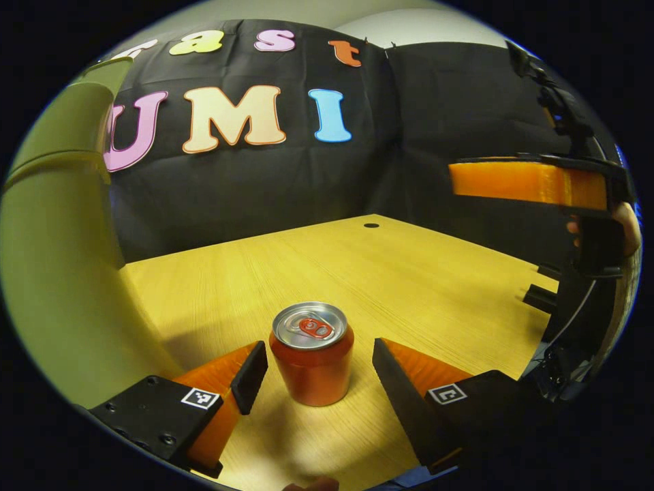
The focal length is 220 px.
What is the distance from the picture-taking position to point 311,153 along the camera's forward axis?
700 mm

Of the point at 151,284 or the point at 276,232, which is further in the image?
the point at 276,232

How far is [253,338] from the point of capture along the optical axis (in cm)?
24.3

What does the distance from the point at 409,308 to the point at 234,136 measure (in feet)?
2.312

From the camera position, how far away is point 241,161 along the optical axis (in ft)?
1.958

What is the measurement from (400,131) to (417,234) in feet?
1.691

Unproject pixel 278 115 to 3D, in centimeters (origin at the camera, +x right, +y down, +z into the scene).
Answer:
(-16.2, -51.1, 60.5)

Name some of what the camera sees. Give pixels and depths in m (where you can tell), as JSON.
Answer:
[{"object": "red pop can", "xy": [311, 358], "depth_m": 0.111}, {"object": "green bin", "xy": [59, 287]}, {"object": "wooden table", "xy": [413, 272], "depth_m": 0.405}]

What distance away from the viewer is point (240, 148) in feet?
1.908

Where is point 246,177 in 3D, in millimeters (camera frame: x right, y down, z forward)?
(-253, -247, 623)

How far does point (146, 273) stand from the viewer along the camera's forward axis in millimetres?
410

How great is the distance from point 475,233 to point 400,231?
35.2cm

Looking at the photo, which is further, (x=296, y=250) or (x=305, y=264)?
(x=296, y=250)

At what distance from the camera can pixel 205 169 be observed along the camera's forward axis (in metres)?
0.546

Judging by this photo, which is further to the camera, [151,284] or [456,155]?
[456,155]

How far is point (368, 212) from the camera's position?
88.8 centimetres

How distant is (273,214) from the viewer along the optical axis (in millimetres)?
704

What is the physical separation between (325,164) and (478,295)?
0.673 meters
